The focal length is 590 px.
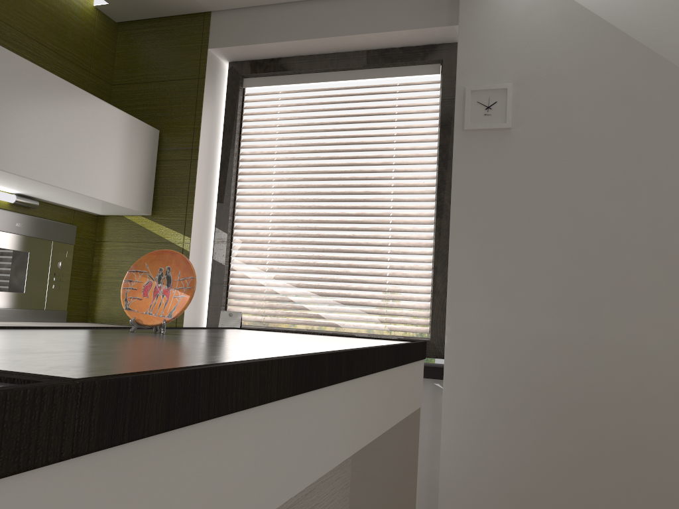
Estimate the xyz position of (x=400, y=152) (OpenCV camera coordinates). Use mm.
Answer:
(1482, -2459, 14205)

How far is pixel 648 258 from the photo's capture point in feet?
6.92

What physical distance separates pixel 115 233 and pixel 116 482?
2.69 m

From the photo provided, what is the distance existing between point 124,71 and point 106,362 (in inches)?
112

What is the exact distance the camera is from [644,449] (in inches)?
80.3

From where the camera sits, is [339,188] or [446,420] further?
[339,188]

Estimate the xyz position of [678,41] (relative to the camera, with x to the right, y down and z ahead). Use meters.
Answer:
(1.25, -0.78, 2.16)

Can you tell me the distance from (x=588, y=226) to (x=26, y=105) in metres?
2.13

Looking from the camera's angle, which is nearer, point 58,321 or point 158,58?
point 58,321

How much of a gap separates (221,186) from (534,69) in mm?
1575

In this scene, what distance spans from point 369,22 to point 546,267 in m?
1.36

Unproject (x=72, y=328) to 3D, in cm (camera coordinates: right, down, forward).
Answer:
(-58, 16, 128)

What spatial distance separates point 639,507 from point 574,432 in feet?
1.02

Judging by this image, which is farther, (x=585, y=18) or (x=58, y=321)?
(x=58, y=321)

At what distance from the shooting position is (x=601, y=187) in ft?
7.16

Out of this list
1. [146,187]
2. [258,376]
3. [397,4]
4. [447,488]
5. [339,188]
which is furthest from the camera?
[339,188]

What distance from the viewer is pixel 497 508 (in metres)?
2.16

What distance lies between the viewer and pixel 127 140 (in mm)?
2713

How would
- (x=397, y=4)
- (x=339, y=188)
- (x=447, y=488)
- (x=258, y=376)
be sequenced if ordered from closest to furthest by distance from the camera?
(x=258, y=376) < (x=447, y=488) < (x=397, y=4) < (x=339, y=188)

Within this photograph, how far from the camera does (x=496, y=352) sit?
87.8 inches

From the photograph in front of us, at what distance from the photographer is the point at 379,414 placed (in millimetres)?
1280

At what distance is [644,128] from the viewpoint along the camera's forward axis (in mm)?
2162

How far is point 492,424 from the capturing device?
7.23 feet
